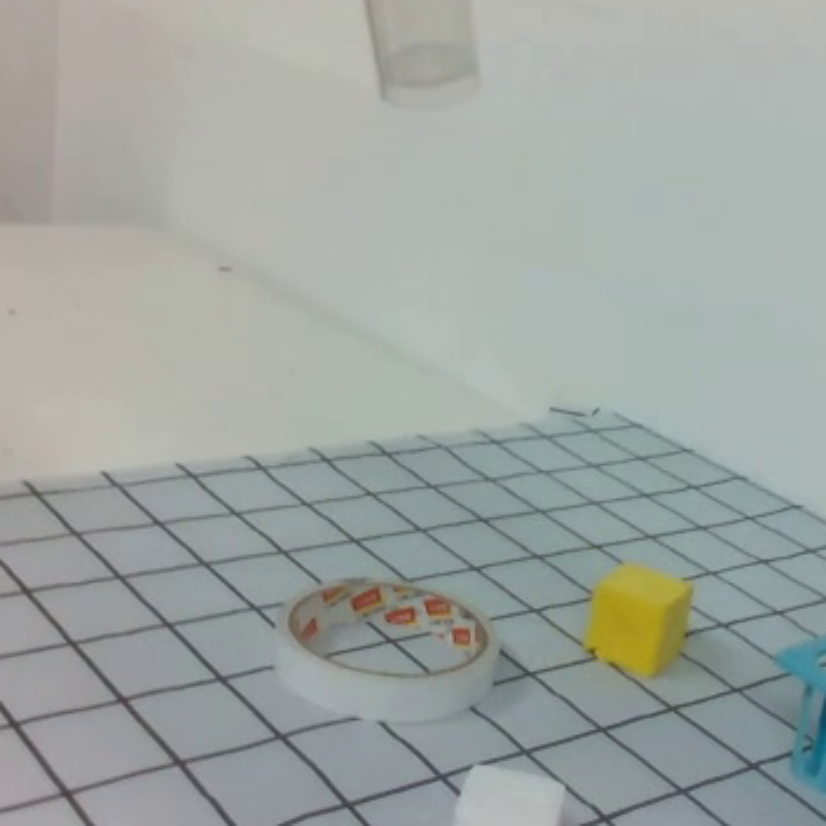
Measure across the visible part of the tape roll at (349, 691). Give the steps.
Physical size ≈ 8.8 cm
Opposite edges: (277, 639), (496, 663)
Apparent size = √((496 - 277)² + (663 - 639)²) = 220 px
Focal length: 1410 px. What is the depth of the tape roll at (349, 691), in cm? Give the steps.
Distance from the camera = focal length · physical size / apparent size = 1410 · 8.8 / 220 = 56.4 cm
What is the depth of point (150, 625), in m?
0.586
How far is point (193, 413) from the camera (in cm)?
92.2
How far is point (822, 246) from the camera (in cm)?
81.8
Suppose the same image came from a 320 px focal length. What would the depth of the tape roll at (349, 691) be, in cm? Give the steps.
Distance from the camera = focal length · physical size / apparent size = 320 · 8.8 / 220 = 12.8 cm
